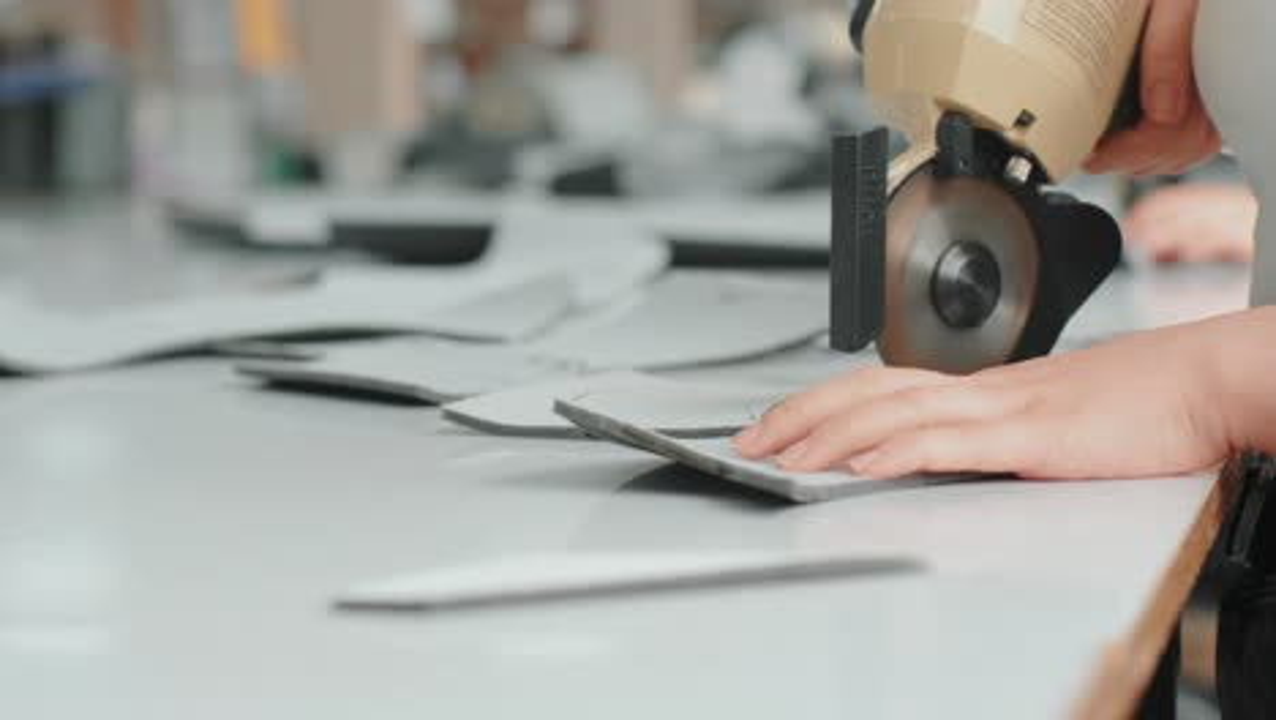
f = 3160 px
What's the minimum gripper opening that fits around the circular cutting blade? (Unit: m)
0.08

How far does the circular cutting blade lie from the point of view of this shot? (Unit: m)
1.33

